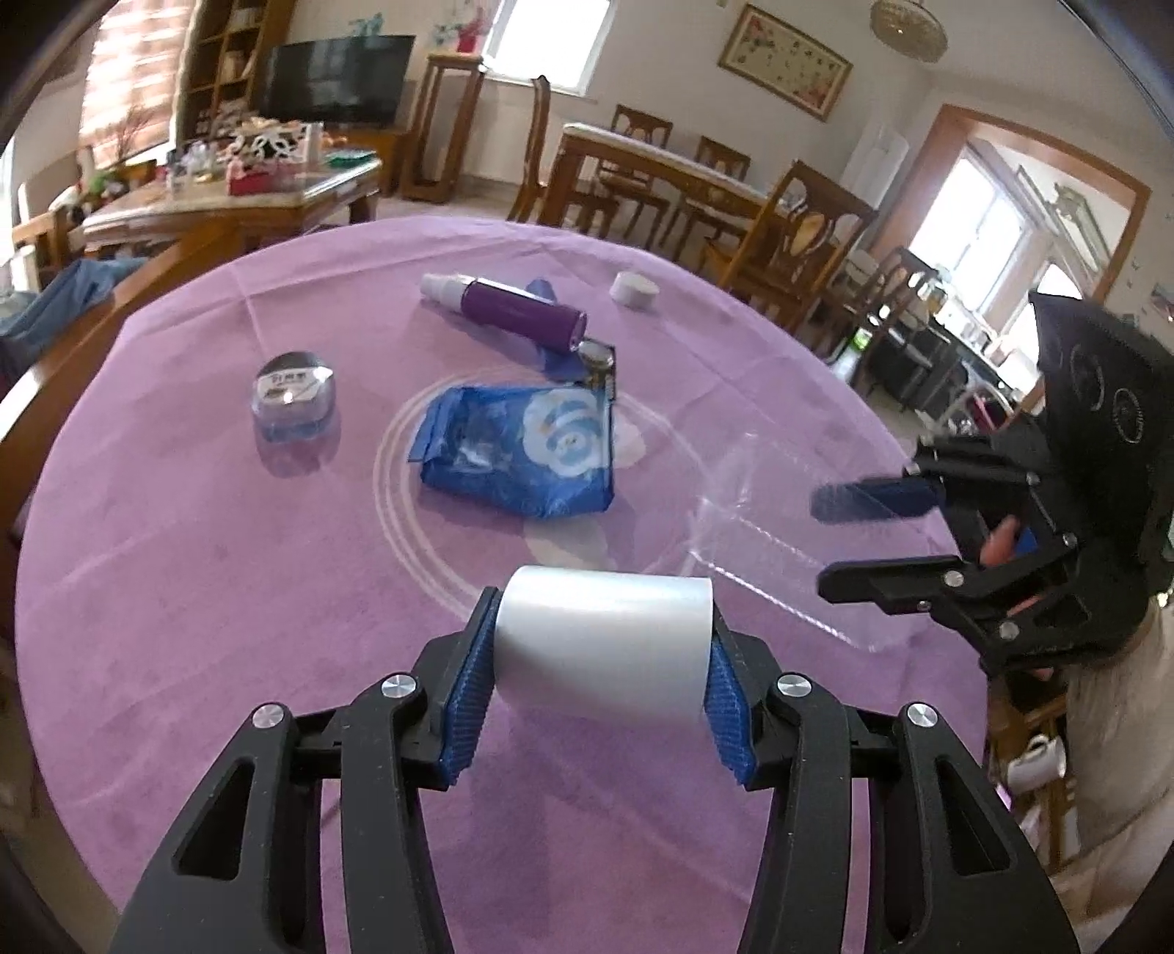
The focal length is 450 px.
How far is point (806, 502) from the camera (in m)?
0.151
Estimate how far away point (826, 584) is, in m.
0.103
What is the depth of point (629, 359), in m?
0.273
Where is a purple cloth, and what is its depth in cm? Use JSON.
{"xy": [585, 829], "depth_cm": 9.9}
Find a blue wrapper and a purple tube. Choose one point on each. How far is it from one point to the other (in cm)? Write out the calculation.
Blue wrapper: at (532, 452), depth ~ 16.1 cm
Purple tube: at (556, 326), depth ~ 22.6 cm
Difference across the image ~ 7.2 cm
Depth difference = 22.6 - 16.1 = 6.5 cm
Distance = sqrt(difference across the image**2 + depth difference**2) = sqrt(7.2**2 + 6.5**2) = 9.7 cm
